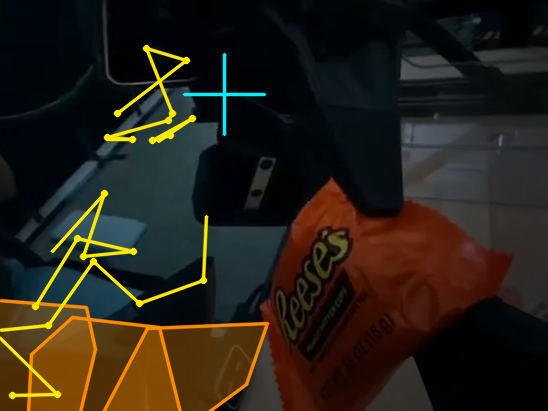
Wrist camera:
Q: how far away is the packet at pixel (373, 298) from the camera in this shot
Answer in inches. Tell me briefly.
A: Estimated at 3.2 inches.
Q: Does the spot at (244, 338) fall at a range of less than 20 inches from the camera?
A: yes
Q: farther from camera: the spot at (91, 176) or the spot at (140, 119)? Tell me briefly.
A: I'd go with the spot at (140, 119).
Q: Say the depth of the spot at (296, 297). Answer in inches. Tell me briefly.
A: I'd say 4.0 inches.
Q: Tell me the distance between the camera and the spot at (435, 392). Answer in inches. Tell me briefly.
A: Estimated at 3.3 inches.
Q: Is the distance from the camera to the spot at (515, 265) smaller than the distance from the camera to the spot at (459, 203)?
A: yes
